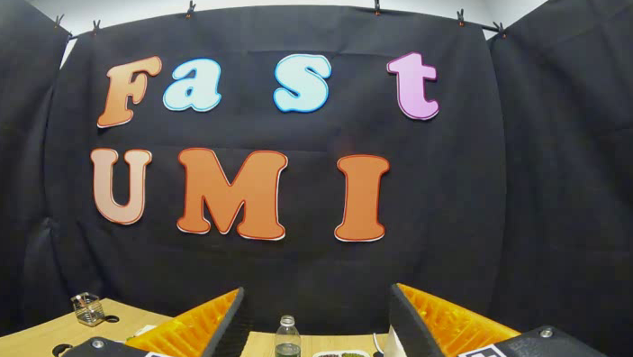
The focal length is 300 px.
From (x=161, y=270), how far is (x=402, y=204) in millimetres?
849

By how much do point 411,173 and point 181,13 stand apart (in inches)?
46.55

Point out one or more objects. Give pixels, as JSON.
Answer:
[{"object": "water bottle", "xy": [287, 349]}, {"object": "wire holder", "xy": [87, 308]}]

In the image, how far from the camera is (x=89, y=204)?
0.864 m

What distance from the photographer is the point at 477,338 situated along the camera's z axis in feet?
0.276

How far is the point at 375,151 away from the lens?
2.935 feet

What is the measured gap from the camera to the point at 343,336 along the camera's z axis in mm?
774

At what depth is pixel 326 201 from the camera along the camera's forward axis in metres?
0.876

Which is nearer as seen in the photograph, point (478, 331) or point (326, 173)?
point (478, 331)

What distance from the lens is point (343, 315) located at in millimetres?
865

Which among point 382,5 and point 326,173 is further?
point 382,5

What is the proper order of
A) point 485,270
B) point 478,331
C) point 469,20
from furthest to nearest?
1. point 469,20
2. point 485,270
3. point 478,331

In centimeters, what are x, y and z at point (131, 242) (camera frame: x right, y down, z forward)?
(-64.8, 26.3, 84.7)

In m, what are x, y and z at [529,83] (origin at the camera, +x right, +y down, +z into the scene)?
(0.766, -0.372, 0.768)

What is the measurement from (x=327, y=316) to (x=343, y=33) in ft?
3.705

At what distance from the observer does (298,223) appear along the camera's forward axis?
86.9 cm

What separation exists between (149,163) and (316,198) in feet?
1.904

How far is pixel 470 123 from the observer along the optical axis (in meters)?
0.914
